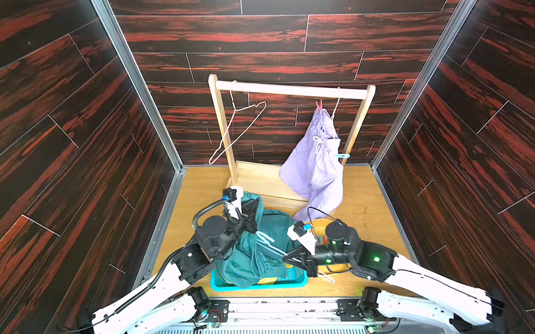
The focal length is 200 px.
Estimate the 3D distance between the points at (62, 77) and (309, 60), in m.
0.786
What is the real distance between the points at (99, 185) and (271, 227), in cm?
62.0
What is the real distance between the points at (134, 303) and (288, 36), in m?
0.915
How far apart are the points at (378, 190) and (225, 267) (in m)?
0.919
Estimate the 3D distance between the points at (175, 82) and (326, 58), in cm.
62.7
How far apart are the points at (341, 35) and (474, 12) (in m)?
0.423
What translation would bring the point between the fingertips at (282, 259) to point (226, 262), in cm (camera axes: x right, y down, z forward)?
-17.3, 1.2, 1.0
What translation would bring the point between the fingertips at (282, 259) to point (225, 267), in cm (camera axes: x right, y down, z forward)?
-17.5, 2.8, 0.8
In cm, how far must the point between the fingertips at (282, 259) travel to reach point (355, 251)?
21.9
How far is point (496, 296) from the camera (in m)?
0.417
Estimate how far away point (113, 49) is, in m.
0.751
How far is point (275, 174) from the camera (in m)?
1.155
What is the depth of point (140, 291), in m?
0.442
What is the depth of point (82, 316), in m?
0.411
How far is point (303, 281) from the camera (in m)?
0.725
